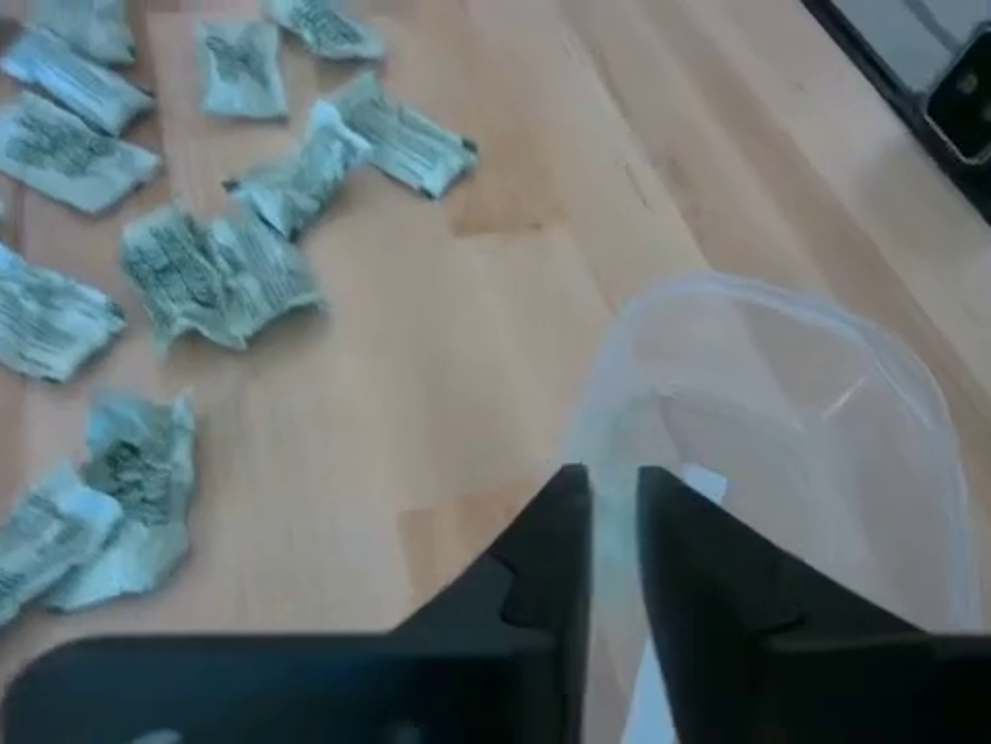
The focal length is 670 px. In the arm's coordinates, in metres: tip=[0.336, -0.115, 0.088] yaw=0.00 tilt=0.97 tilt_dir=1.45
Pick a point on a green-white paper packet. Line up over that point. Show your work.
Green-white paper packet: pixel (27, 141)
Going straight down, the gripper lands at: (544, 628)
Error right in the picture ≈ -0.178 m
Error up in the picture ≈ 0.144 m
Picture right, in the arm's axes = (cos(yaw), sin(yaw)) = (cos(0.00), sin(0.00)) = (1.000, 0.000)
Picture up, in the arm's axes = (-sin(yaw), cos(yaw)) = (0.000, 1.000)
Move = error right × picture right + error up × picture up = -0.178 × (1.000, 0.000) + 0.144 × (0.000, 1.000) = (-0.178, 0.144) m
Goal = tip + move = (0.336, -0.115) + (-0.178, 0.144) = (0.158, 0.029) m
Length of the move = √((-0.178)² + 0.144²) = 0.229 m
Already lined up (within 0.02 m)? 0.229 ≥ 0.02, so no
